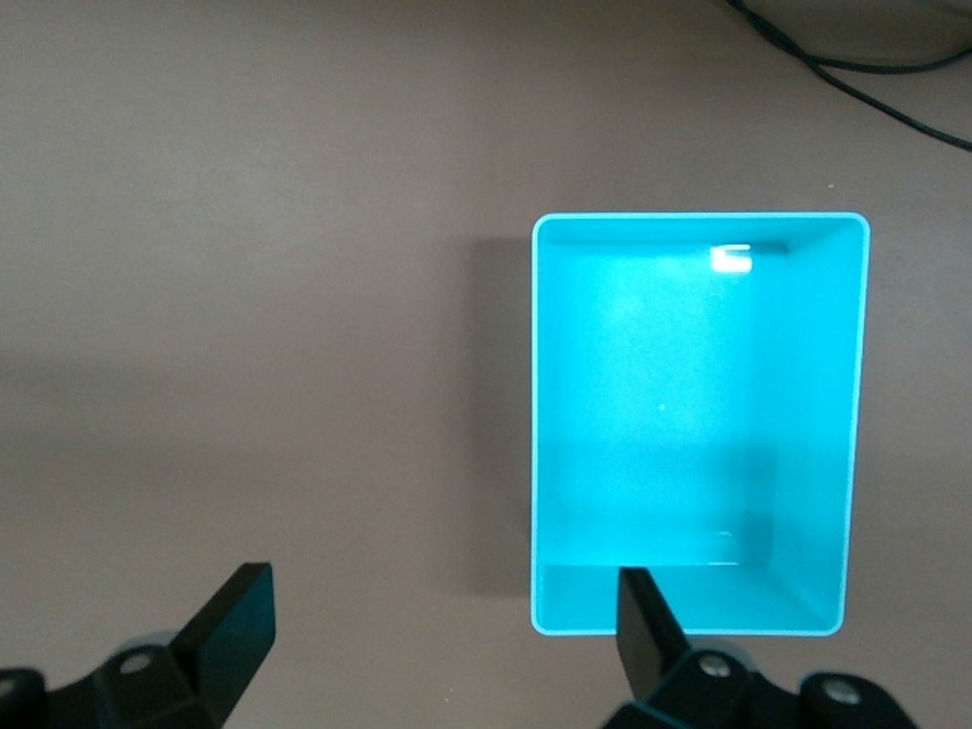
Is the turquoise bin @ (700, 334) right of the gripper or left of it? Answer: Right
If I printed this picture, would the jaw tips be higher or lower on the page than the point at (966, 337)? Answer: Lower
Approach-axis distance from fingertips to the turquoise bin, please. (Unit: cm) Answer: 36.7 centimetres
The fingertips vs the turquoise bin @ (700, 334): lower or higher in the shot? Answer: Lower
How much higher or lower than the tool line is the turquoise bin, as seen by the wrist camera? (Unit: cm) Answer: Up by 4.6 centimetres
